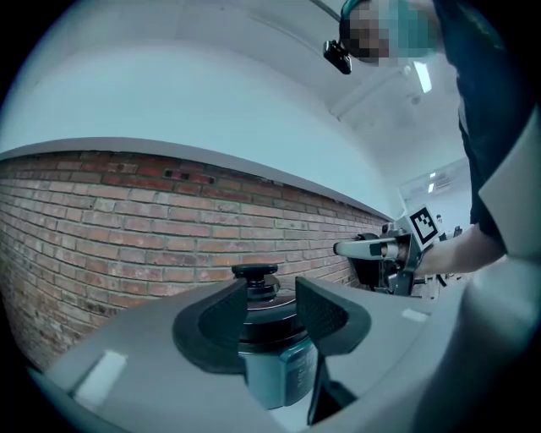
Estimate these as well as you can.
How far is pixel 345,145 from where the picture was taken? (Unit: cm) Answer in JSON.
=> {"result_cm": 121}
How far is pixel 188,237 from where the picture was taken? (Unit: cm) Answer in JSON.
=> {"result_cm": 44}
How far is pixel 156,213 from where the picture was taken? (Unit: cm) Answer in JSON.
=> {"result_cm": 40}
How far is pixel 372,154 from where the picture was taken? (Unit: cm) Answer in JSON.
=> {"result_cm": 210}
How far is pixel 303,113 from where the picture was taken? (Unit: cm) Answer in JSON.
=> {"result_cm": 92}
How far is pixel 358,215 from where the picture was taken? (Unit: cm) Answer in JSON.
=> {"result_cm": 123}
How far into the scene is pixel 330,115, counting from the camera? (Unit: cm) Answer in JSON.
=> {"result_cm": 133}
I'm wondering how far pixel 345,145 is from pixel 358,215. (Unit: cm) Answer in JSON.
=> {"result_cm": 79}
